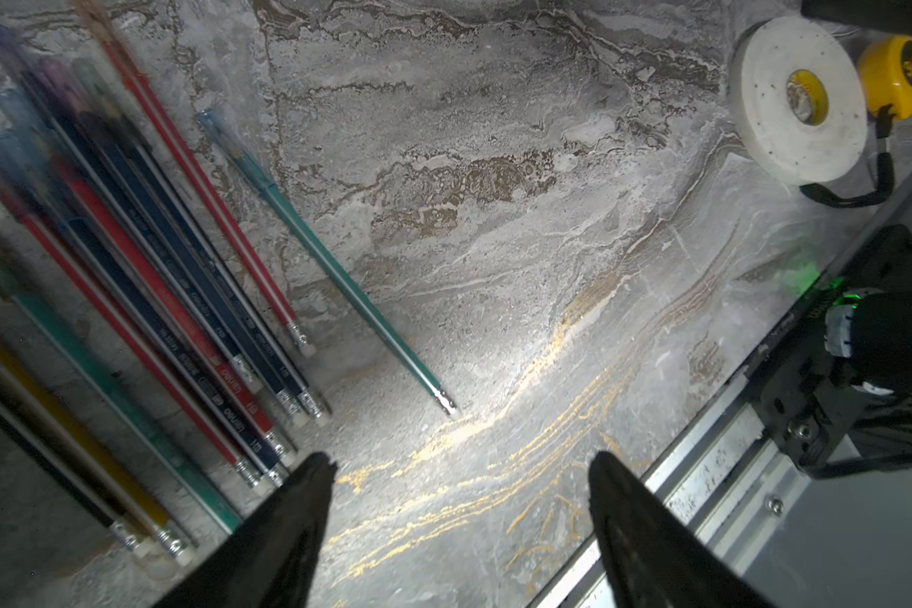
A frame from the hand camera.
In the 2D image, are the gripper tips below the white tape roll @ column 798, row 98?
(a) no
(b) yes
b
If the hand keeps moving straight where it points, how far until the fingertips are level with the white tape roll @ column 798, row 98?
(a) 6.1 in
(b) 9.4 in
b
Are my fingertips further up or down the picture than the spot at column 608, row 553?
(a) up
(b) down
a
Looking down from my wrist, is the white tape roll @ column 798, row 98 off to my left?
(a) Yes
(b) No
b
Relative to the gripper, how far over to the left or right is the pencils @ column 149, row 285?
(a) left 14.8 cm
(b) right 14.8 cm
a
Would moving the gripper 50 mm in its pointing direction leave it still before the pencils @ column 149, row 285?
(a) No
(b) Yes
b
